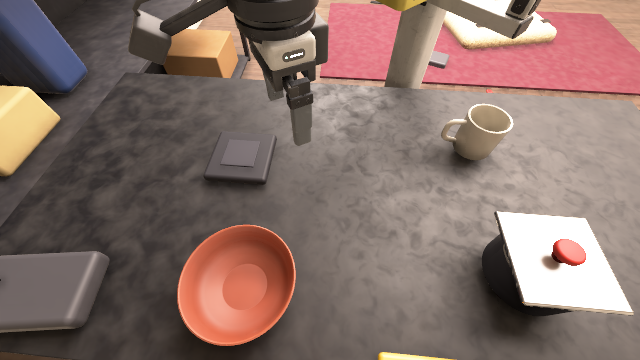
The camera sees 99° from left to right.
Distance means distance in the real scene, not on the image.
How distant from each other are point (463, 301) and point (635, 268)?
311 millimetres

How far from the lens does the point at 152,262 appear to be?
1.534ft

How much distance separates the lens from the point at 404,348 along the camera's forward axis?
39.7 cm

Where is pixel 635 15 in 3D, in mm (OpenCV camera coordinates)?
(2886, -1505, 2495)

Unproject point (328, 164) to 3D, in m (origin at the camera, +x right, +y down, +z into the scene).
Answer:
(0.018, -0.033, 0.586)

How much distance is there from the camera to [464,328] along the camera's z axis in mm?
411

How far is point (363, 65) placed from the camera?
6.627ft

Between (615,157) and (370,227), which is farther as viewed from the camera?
(615,157)

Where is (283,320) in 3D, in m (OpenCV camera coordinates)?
(-0.056, 0.215, 0.417)

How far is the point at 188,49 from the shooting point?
5.636 ft

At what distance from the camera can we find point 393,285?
44.6 cm

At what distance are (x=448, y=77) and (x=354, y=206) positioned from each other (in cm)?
182.0

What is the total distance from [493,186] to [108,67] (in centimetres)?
125.3

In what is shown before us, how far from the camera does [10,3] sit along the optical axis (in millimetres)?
700

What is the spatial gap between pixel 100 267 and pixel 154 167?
0.720 feet

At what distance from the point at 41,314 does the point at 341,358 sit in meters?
0.430

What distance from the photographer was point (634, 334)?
1.335 feet

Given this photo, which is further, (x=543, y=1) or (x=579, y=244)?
(x=543, y=1)

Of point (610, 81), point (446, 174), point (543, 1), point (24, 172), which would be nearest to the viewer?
point (446, 174)

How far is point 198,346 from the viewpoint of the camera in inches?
15.68

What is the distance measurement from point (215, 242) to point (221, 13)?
8.998 ft

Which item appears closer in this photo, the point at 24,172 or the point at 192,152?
the point at 192,152

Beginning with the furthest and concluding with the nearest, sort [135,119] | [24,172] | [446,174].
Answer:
[24,172], [135,119], [446,174]
